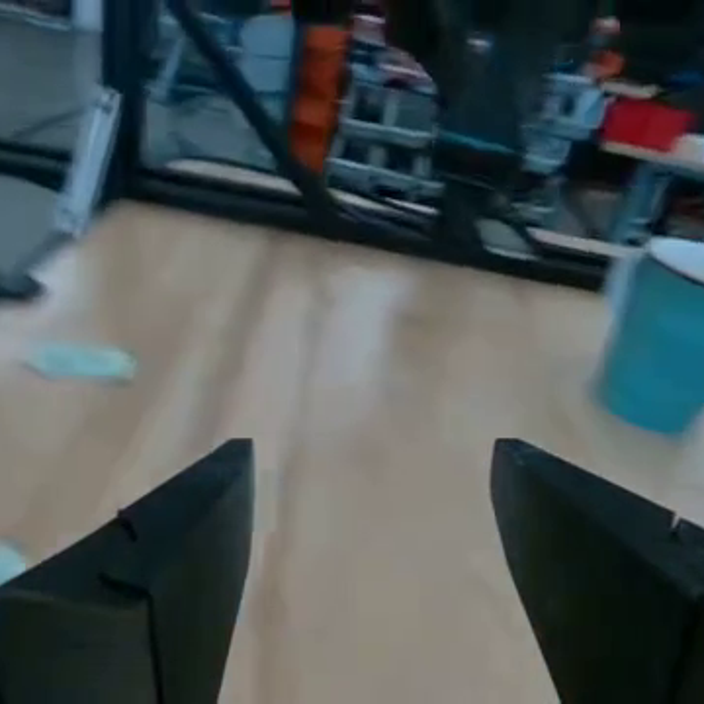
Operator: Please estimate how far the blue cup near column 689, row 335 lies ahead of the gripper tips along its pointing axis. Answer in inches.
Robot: approximately 11.3 in
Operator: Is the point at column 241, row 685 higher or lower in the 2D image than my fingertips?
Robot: lower
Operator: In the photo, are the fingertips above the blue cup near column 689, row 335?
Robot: no
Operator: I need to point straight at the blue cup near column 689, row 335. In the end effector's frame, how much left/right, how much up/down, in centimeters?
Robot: right: 23.3 cm, down: 7.4 cm
